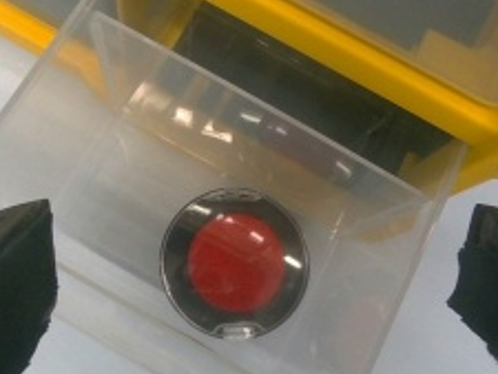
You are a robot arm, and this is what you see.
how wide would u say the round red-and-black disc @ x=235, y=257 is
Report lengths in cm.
5.9cm
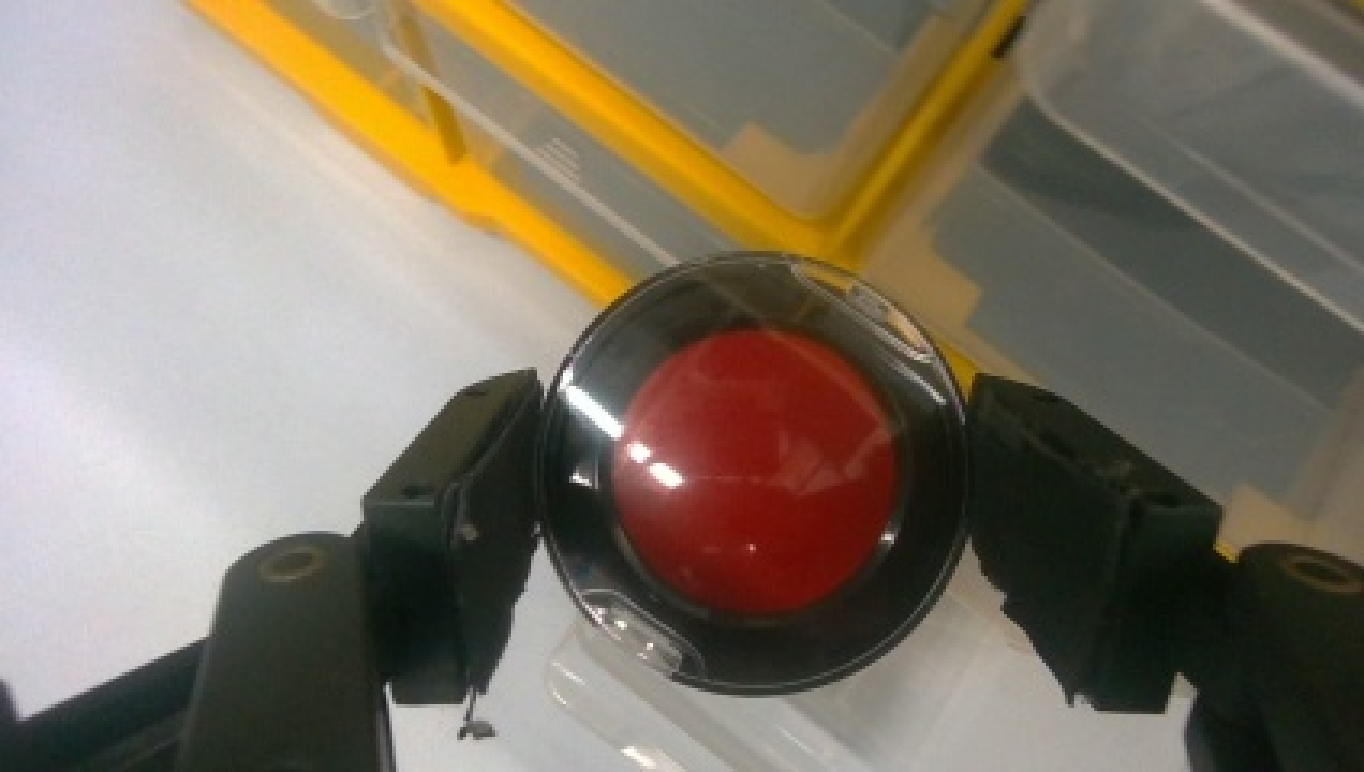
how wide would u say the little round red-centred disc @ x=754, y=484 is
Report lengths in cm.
3.4cm
